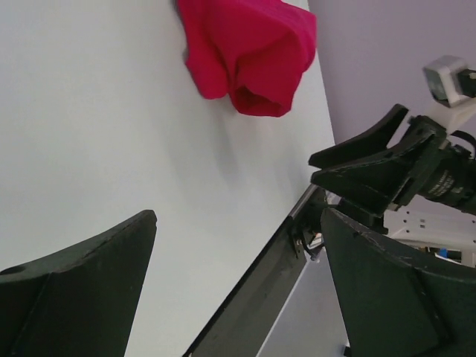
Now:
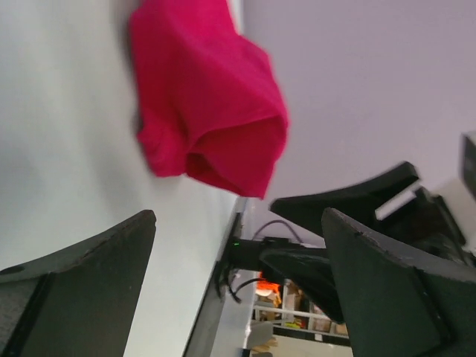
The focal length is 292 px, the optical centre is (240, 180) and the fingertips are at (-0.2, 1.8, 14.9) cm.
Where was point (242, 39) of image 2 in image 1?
out of view
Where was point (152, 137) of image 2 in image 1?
[195, 61]
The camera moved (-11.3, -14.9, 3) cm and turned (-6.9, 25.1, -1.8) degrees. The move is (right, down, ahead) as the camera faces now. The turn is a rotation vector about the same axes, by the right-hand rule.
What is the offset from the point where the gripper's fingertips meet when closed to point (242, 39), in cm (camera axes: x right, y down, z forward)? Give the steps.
In image 1: out of view, so can't triangulate
Estimated depth ~ 34.1 cm
Right of the camera ~ 0.2 cm
Down from the camera ~ -16.7 cm
From the fingertips = (right, down, depth) - fingertips = (0.2, -16.7, 34.1) - (-0.2, 1.8, 14.9) = (0.4, -18.5, 19.2) cm
Between the fingers? no
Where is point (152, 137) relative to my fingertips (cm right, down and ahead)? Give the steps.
In image 1: (195, 61)
Lens distortion: small
Without the rotation = (195, 61) rotated by (6.9, -25.1, 1.8) degrees = (41, -16)
Shift in y = -16 - 137 = -153 px
Pixels from centre = -16 - 180 = -196 px
Depth = (focal length * move down - pixels from centre * move ahead) / shift = (292 * (-14.9) - (-196) * 3) / (-153) = (-4350.8 - (-588)) / (-153) = -3762.8 / (-153) = 24.6 cm
Right of the camera = (x - centre x) * depth / focal length = (152 - 240) * 24.6 / 292 = -7.4 cm
Down from the camera = (y - centre y) * depth / focal length = (137 - 180) * 24.6 / 292 = -3.6 cm
From the fingertips = (right, down, depth) - fingertips = (-7.4, -3.6, 24.6) - (-0.2, 1.8, 14.9) = (-7.2, -5.4, 9.7) cm
Between the fingers? no
